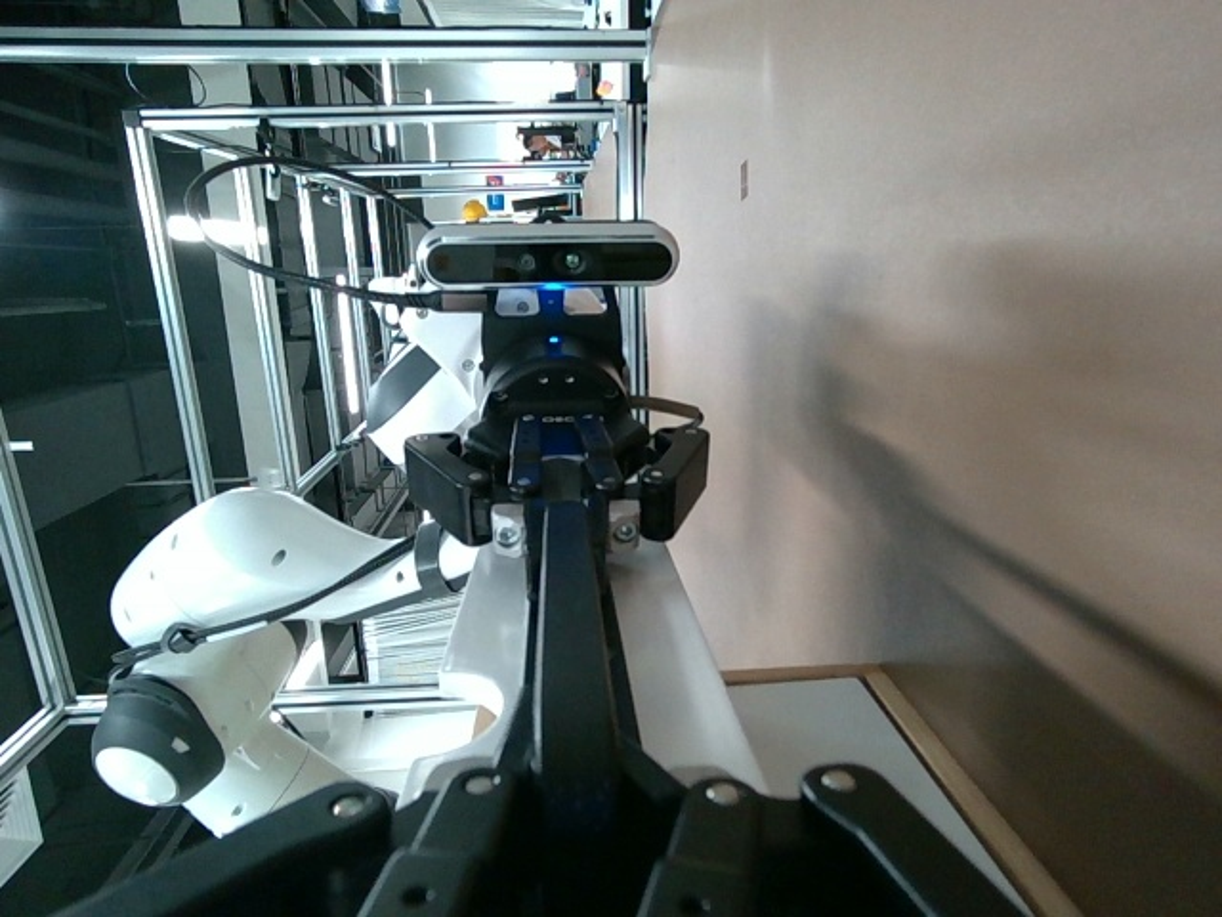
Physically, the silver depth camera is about 10 cm in length.
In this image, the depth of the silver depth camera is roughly 28 cm.
